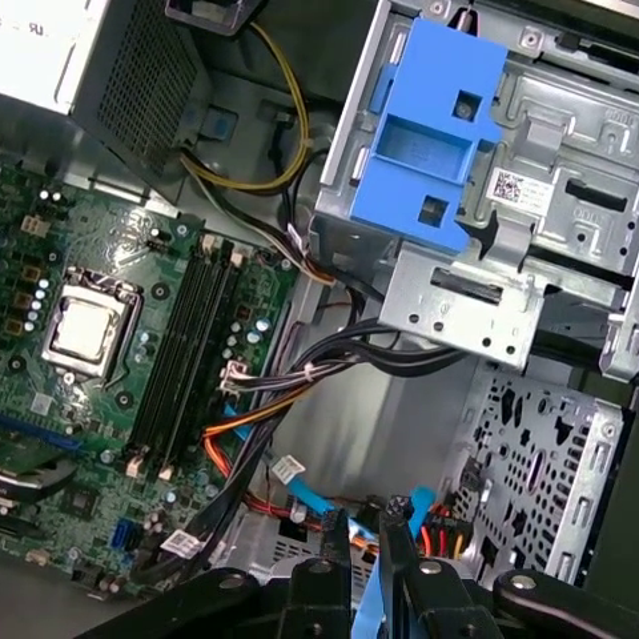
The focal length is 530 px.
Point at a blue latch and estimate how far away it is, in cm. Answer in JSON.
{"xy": [435, 123], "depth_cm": 19.8}
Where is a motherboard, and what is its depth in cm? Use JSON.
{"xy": [77, 318], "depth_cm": 34.1}
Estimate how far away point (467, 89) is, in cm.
19.9
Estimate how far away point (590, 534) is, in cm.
19.9
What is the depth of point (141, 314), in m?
0.348
